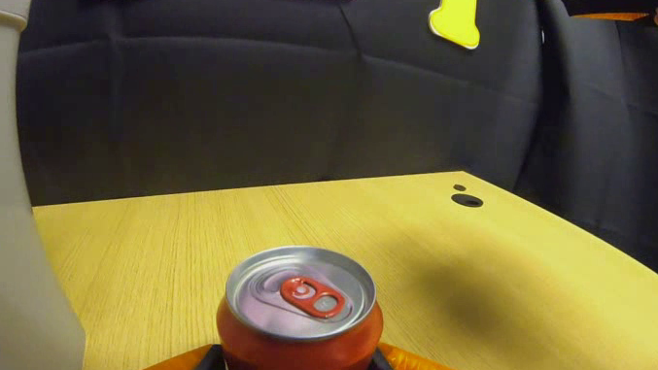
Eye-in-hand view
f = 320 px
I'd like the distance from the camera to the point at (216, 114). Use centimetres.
38.9
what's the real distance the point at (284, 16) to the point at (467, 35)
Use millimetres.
351
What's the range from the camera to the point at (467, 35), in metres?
0.479
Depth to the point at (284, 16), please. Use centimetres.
34.7
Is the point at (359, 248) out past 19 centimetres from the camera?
Yep
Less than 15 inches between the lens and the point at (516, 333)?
Yep
